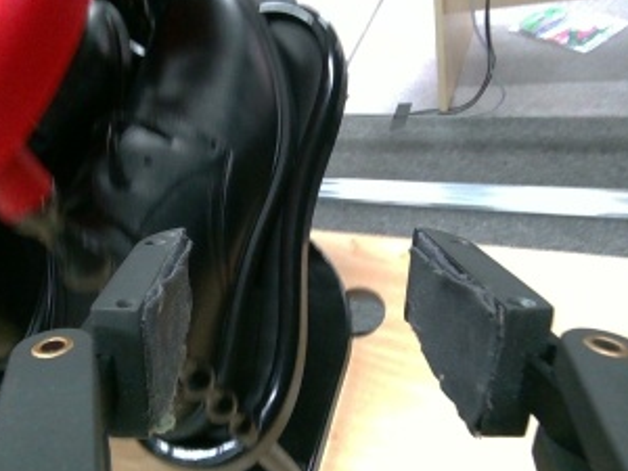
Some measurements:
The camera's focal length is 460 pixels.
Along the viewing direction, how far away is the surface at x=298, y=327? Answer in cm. It's roughly 25.8cm from the lens.
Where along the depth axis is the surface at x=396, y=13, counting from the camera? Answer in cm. Roughly 213.6cm from the viewpoint.
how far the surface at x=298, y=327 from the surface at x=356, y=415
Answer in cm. The distance is about 12.5cm.
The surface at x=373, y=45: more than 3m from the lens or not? No
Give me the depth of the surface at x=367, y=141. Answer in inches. The camera is 63.3in from the surface at x=367, y=141.
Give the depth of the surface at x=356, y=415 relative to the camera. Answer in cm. It's roughly 34.4cm from the lens.
